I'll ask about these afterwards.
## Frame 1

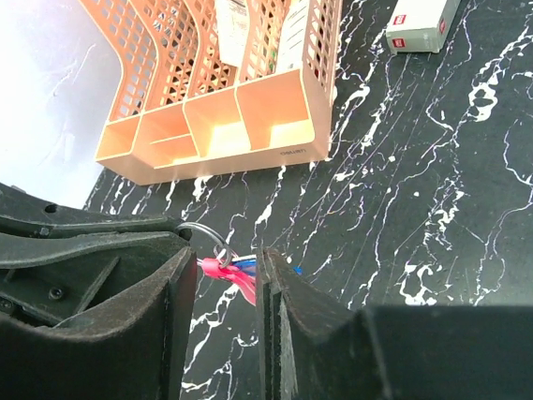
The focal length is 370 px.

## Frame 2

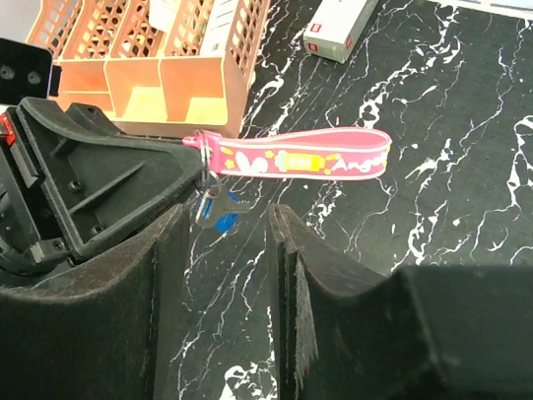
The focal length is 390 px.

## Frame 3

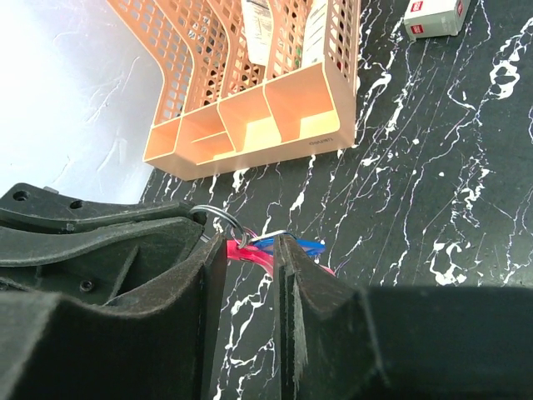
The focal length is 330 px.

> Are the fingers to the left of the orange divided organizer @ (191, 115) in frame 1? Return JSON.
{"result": false}
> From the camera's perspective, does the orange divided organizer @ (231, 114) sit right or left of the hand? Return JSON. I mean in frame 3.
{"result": "left"}
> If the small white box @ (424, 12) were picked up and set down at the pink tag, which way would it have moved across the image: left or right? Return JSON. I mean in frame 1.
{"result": "left"}
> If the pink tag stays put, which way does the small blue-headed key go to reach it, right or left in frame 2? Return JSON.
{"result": "right"}
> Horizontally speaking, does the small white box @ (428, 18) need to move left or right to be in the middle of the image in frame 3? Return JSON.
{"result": "left"}
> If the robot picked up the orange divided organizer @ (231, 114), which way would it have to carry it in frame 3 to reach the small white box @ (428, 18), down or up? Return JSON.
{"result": "up"}
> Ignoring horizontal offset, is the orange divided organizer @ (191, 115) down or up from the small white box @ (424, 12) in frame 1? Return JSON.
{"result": "down"}
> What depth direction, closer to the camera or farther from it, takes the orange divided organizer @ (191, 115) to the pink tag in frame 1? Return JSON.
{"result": "closer"}
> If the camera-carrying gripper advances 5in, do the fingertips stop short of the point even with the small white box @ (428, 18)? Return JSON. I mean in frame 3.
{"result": true}
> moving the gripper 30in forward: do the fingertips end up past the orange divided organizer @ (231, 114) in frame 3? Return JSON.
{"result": true}
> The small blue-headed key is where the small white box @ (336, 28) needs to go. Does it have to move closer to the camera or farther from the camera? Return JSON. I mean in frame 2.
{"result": "closer"}
